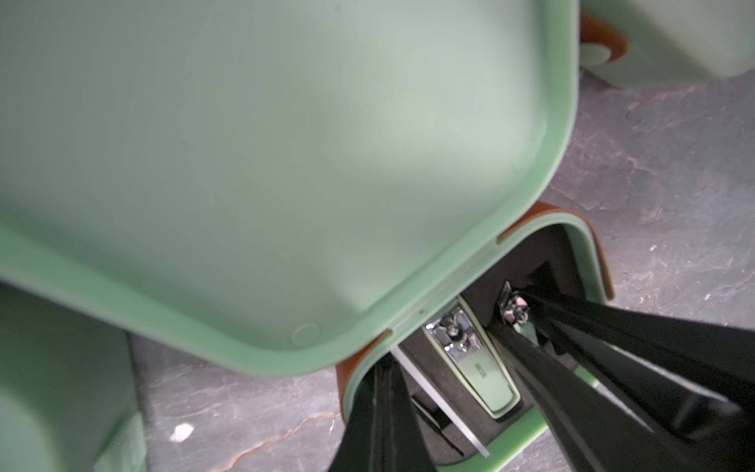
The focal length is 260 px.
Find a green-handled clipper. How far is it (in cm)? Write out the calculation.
Position in the image: (460, 340)
Endpoints: (456, 374), (493, 346)
Size in the image = √((493 - 456)² + (374 - 346)²) = 46 px
True size ≈ 1.9 cm
Distance from the camera = focal length · true size / size in the image = 260 · 1.9 / 46 = 10.7 cm
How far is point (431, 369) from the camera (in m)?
0.109
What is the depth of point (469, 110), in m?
0.072
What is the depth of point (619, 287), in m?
0.141
